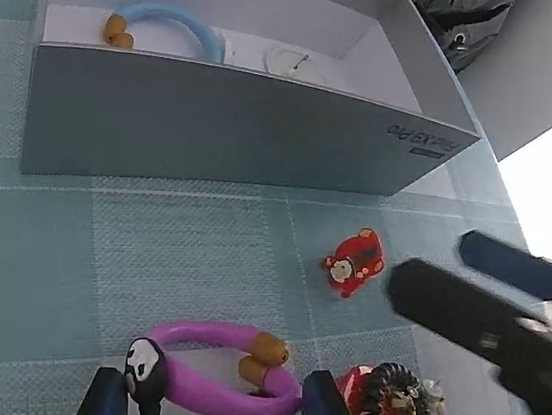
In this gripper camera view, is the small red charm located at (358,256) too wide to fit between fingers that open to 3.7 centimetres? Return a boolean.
false
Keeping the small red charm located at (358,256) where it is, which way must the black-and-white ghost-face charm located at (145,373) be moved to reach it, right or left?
right
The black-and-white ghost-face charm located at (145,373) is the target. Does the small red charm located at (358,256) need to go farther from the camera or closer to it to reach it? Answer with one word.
closer
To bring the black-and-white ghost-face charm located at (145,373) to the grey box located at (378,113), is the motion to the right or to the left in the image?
right
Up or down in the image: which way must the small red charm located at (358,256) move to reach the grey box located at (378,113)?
up
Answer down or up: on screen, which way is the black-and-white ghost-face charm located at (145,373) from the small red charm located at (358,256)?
down
